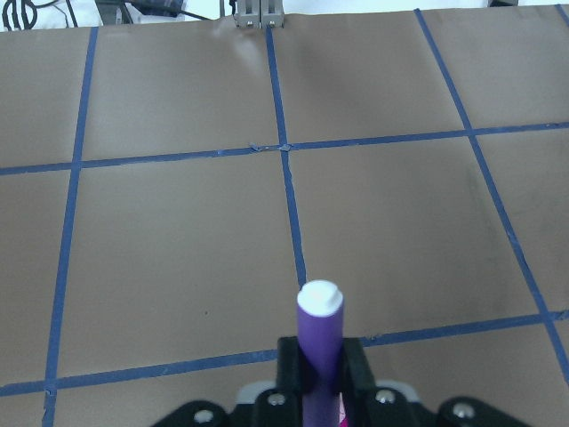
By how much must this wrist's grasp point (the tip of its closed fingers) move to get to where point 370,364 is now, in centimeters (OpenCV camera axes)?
(6.7, 8.5, 23.4)

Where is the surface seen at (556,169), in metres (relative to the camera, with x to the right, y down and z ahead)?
(0.334, -0.057, 0.510)

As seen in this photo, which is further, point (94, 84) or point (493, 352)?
point (94, 84)

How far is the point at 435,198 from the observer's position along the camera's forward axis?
483 mm

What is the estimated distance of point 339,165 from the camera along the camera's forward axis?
49.8 cm

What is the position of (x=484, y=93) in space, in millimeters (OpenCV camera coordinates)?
(271, -166, 564)

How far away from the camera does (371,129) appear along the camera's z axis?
526 millimetres

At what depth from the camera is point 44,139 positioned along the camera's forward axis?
498 mm

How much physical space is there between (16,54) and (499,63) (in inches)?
26.55

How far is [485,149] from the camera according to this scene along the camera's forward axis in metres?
0.519

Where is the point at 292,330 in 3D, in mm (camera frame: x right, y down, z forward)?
(6, 114, 406)

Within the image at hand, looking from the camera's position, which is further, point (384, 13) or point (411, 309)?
point (384, 13)

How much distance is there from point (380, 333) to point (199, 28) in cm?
48.2

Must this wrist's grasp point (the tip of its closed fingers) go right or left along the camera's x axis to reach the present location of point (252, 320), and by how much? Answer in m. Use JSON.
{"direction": "left", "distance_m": 0.047}

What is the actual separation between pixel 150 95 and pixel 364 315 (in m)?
0.381

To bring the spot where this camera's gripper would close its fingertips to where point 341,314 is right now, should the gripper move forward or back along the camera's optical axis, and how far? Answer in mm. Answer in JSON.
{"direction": "back", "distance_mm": 26}

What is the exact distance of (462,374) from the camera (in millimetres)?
394

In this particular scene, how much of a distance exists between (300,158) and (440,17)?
349 millimetres

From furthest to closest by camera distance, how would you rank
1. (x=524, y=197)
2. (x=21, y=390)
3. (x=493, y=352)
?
(x=524, y=197), (x=493, y=352), (x=21, y=390)

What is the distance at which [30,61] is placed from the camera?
55.4cm

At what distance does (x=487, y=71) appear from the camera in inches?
22.98

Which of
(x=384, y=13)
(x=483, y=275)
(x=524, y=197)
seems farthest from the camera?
(x=384, y=13)

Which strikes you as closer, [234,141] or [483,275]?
[483,275]

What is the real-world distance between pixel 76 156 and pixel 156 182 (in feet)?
0.340

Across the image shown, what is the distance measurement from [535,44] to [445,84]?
17.7 cm

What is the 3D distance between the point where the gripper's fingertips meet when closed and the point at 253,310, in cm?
26.0

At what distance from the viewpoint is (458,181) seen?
49.6cm
